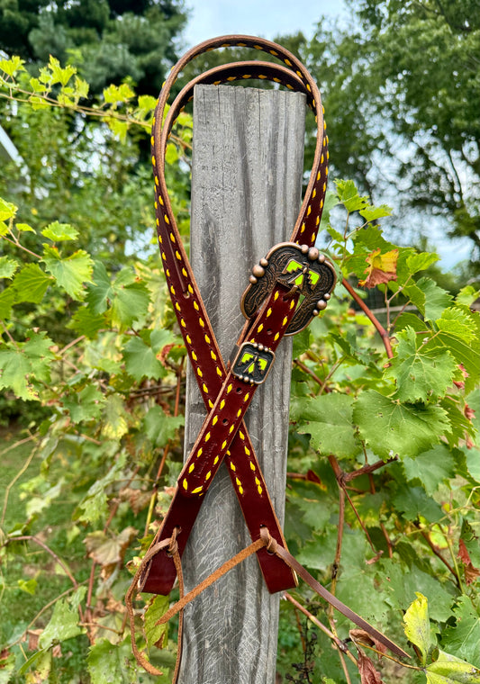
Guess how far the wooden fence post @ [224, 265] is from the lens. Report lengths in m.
0.451 m

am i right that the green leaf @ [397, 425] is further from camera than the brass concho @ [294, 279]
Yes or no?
yes

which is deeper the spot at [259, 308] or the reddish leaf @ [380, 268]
the reddish leaf @ [380, 268]

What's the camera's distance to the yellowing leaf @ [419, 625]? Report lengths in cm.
43.4 cm

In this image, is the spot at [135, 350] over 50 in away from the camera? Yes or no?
no

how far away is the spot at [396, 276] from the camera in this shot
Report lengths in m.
0.590 m

